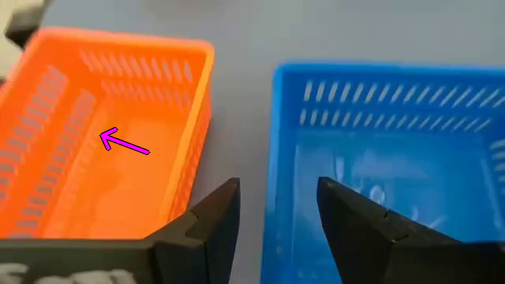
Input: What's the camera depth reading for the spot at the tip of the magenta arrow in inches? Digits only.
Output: 7.1
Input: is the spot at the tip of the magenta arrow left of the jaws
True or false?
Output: True.
